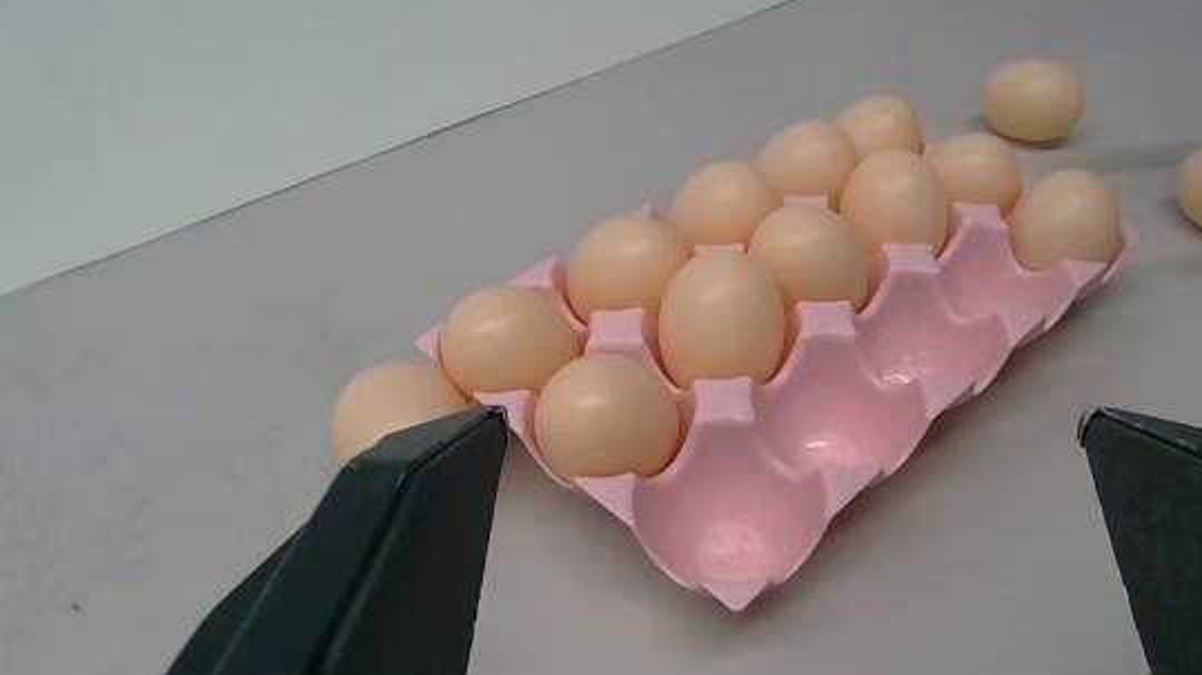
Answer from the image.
Weighing the light orange egg at (x=893, y=201) against the pink egg carton for camera distance, the nearer is the pink egg carton.
The width of the light orange egg at (x=893, y=201) is 1.4 inches.
